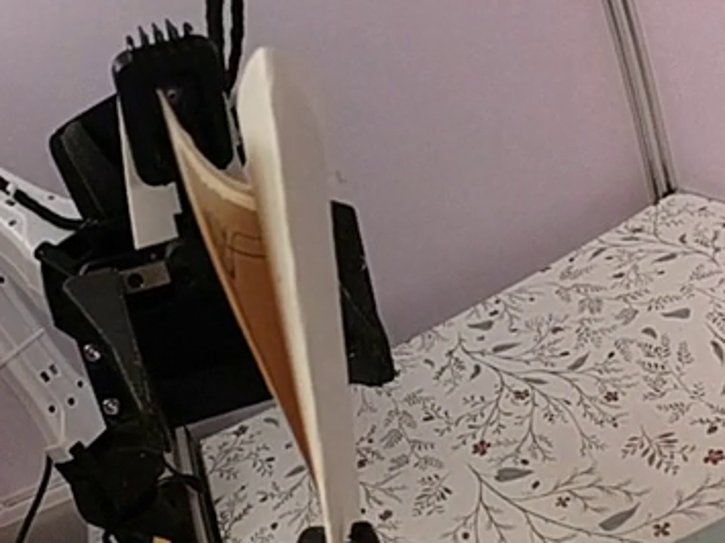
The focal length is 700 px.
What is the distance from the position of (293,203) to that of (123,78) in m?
0.15

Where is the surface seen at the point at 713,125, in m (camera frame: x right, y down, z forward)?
(0.448, -0.175, 0.795)

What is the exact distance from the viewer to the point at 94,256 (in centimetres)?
34.0

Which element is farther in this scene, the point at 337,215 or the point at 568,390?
the point at 568,390

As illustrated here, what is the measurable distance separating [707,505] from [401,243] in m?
0.49

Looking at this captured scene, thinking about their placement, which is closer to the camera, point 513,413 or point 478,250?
point 513,413

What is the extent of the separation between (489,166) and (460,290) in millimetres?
163

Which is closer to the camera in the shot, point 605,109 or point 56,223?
point 56,223

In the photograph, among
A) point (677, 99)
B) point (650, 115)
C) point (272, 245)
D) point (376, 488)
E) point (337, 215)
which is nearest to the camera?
point (272, 245)

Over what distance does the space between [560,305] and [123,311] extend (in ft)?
2.08

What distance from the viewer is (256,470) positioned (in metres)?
0.69

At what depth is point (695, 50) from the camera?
2.507 feet

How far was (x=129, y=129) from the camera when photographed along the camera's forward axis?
0.734ft

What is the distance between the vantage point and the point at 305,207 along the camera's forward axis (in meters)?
0.09

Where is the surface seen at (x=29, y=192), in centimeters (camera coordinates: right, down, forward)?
(-21.7, -4.8, 41.7)

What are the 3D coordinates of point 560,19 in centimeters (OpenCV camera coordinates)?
(26.0, -32.0, 83.4)

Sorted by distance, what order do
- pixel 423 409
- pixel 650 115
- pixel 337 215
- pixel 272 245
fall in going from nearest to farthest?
pixel 272 245, pixel 337 215, pixel 423 409, pixel 650 115

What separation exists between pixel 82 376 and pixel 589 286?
1.801 feet

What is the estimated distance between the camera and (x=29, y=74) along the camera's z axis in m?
0.65

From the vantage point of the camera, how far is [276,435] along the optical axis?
28.94 inches

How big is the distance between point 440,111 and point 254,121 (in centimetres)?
74.6

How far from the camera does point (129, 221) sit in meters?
0.31

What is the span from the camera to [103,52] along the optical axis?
26.17 inches
